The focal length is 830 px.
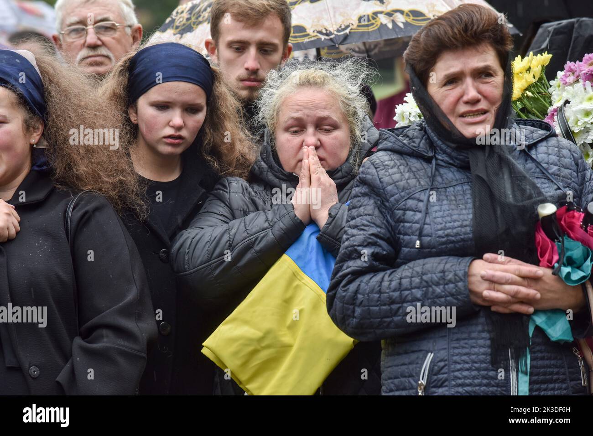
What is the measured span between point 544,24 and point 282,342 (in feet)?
9.08

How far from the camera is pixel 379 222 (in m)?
2.84

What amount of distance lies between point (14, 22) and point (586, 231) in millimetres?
12698

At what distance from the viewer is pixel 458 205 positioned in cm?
279

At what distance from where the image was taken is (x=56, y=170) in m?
3.19

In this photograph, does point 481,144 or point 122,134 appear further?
point 122,134

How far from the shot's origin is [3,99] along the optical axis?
10.2 feet

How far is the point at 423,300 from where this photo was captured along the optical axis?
2.71 metres

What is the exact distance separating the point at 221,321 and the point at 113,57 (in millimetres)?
1946

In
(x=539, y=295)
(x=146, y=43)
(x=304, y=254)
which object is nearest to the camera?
(x=539, y=295)

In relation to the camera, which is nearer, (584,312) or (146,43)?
(584,312)

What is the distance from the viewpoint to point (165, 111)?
11.8 ft

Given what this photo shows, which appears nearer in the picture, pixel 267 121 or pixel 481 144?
pixel 481 144

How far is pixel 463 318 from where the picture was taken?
8.98ft

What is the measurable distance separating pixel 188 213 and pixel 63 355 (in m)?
0.88

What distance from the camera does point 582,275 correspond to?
2662mm

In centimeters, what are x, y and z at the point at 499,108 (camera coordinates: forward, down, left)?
(291, -38, -71)

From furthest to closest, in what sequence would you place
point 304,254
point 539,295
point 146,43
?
1. point 146,43
2. point 304,254
3. point 539,295

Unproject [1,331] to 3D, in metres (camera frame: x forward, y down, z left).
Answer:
(2.92, 0.40, 1.03)

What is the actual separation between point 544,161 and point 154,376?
174 cm

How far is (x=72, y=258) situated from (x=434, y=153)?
1.36 metres

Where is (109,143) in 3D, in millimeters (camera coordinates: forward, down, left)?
(3377, -300, 757)

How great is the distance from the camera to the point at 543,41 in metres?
4.55
